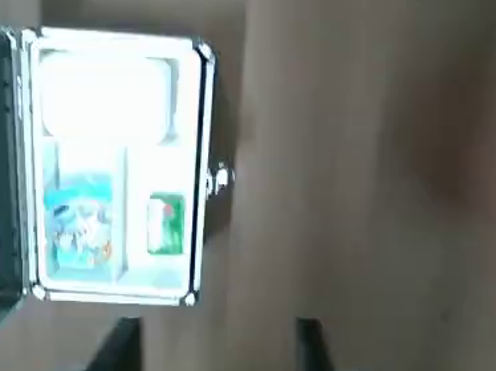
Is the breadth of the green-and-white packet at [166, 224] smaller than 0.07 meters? yep
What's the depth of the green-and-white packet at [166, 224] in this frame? 49.2 centimeters
